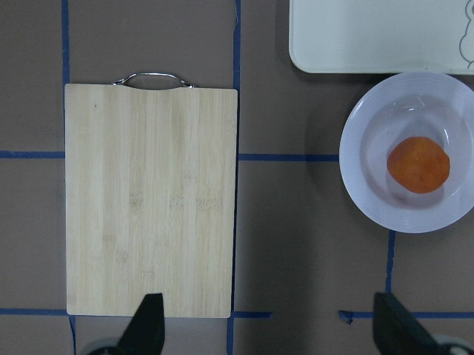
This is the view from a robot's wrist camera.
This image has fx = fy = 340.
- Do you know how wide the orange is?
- 7.7 centimetres
